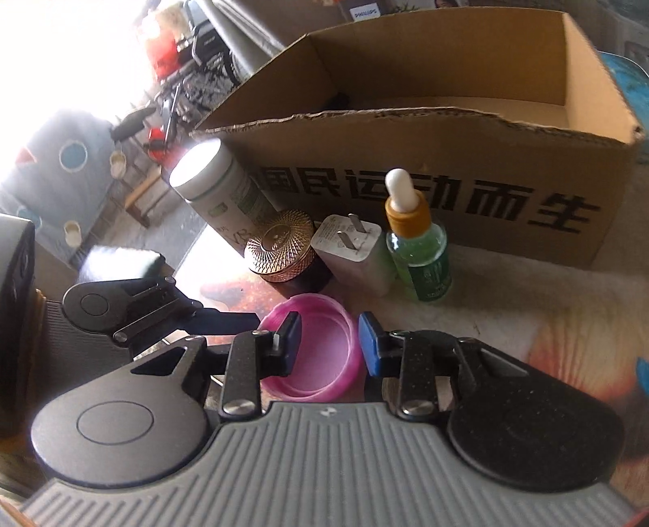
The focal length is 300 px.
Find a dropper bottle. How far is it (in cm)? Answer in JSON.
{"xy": [417, 240], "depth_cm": 15.1}
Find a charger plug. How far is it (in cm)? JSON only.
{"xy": [350, 246], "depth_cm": 18.3}
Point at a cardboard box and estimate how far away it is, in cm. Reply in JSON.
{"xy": [454, 114], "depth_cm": 11.8}
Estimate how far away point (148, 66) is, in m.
1.586
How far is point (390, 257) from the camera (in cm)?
20.2
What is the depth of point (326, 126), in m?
0.164
